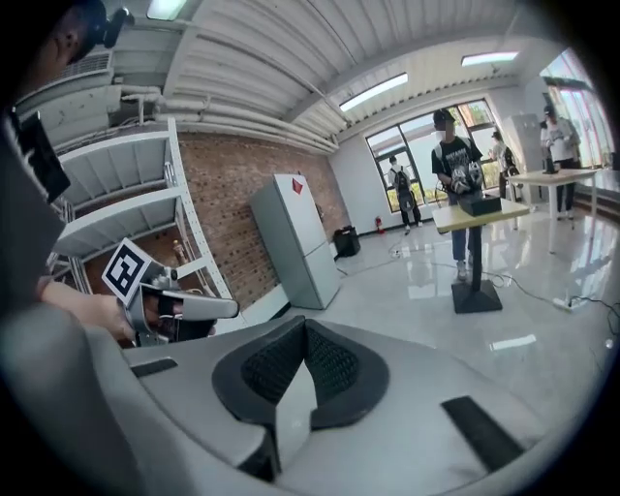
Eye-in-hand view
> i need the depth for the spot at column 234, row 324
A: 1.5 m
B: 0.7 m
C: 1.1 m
B
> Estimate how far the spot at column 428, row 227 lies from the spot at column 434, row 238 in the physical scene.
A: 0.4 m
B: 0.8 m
B
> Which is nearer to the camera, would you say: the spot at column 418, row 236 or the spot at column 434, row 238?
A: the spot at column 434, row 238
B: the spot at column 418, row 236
A
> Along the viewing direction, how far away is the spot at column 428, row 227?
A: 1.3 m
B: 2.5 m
B
